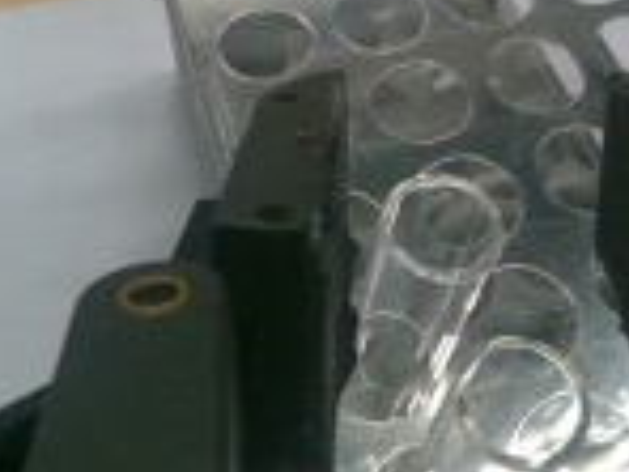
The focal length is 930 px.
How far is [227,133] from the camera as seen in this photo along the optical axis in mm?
170

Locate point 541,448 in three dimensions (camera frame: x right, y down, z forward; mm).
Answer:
(34, 31, 137)

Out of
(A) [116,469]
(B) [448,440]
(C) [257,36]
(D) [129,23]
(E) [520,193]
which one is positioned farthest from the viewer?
(D) [129,23]

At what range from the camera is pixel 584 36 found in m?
0.180

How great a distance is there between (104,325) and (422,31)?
4.95 inches

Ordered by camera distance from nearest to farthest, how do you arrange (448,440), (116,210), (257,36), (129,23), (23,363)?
(448,440)
(257,36)
(23,363)
(116,210)
(129,23)

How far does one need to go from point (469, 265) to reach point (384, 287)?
0.015m

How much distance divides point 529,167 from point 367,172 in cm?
2.9

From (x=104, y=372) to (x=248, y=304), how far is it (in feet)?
0.050

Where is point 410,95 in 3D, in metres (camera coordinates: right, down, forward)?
(0.018, -0.027, 0.173)

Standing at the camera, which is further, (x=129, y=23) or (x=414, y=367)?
(x=129, y=23)

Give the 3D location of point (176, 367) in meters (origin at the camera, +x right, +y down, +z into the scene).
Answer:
(-0.009, 0.009, 0.066)

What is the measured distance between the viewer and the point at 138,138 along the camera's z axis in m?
0.260

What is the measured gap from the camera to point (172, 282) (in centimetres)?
7.6

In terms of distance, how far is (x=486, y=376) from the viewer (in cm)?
14.4

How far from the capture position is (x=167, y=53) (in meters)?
0.276

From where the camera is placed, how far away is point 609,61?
17.7 centimetres

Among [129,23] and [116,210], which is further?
[129,23]

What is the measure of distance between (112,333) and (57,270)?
17.6 cm

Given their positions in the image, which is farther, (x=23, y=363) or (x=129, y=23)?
(x=129, y=23)

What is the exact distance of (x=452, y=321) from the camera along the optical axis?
0.149m

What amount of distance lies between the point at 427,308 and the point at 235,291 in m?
0.077

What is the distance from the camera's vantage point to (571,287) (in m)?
0.151
